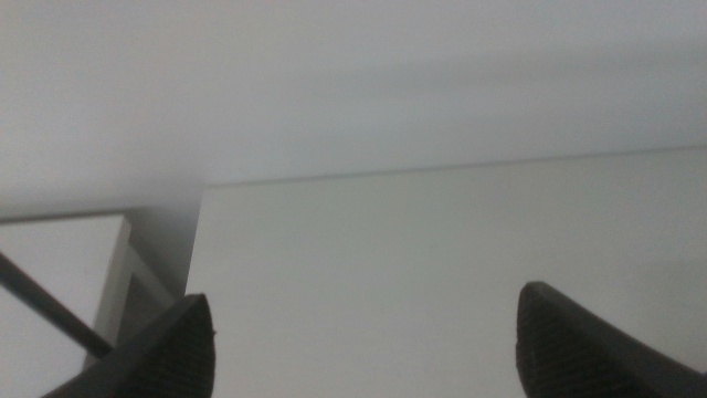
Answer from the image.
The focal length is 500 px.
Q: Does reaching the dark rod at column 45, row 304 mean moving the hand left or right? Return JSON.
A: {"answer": "left"}
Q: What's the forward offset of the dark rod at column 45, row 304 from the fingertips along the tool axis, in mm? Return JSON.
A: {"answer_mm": 261}
